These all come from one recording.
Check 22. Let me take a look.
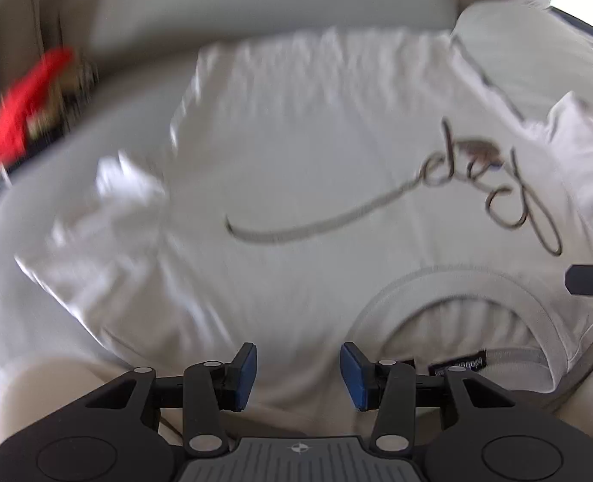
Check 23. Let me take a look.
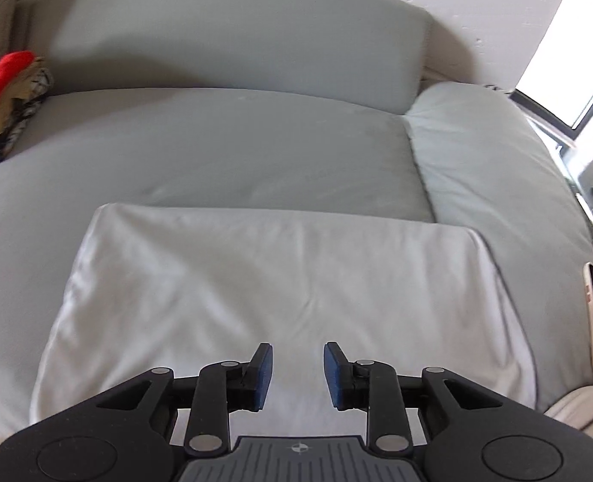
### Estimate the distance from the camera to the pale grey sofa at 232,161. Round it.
37 cm

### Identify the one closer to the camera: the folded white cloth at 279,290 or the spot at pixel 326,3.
the folded white cloth at 279,290

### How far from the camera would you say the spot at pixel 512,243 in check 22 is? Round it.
19 cm

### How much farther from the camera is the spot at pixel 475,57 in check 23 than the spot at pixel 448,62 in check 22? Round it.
22 cm

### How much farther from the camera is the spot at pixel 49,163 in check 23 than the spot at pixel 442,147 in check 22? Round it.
6 cm

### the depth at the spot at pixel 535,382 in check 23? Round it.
24 cm

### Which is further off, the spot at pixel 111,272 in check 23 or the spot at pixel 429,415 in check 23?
the spot at pixel 111,272 in check 23

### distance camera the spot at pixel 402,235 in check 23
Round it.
33 cm

